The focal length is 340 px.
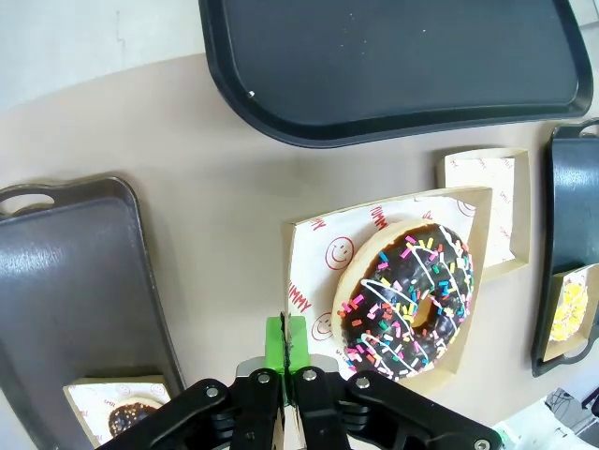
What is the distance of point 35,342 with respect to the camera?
0.308 metres

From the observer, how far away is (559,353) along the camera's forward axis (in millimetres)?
415

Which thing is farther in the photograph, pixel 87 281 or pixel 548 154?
pixel 548 154

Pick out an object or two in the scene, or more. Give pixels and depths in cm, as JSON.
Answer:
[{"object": "sprinkled donut", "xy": [407, 298], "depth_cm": 15.8}, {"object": "empty box", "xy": [501, 189], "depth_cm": 35.8}]

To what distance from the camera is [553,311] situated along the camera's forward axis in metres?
0.386

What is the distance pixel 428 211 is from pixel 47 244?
35.5cm

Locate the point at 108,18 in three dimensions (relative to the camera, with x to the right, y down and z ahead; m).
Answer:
(-0.193, -0.222, 0.267)

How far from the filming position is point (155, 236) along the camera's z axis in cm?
31.7

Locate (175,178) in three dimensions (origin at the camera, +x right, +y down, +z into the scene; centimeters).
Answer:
(-11.3, -5.1, 31.0)

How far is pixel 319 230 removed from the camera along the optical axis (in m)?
0.153

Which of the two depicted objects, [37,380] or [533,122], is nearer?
[37,380]

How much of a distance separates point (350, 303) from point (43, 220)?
322 mm

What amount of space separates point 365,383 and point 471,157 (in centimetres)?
33.3

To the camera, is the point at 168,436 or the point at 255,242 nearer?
the point at 168,436

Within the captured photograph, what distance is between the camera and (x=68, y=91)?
0.900 feet

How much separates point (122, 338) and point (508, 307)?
49.8cm

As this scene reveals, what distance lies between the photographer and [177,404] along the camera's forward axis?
0.086m

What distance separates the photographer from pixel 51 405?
1.066ft
